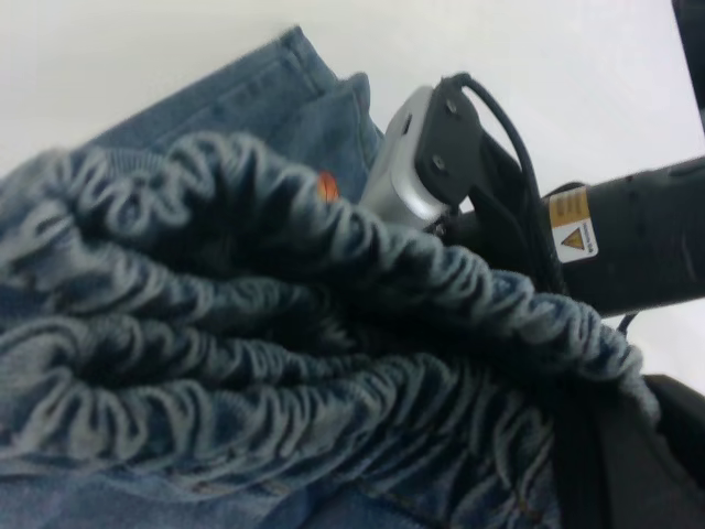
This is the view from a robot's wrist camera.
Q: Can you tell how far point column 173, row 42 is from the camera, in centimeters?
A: About 34.1 cm.
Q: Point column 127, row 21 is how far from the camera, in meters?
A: About 0.329 m.
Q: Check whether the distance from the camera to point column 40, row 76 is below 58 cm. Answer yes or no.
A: Yes.
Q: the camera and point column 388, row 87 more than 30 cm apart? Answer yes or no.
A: Yes.
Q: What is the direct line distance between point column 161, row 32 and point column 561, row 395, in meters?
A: About 0.295 m.
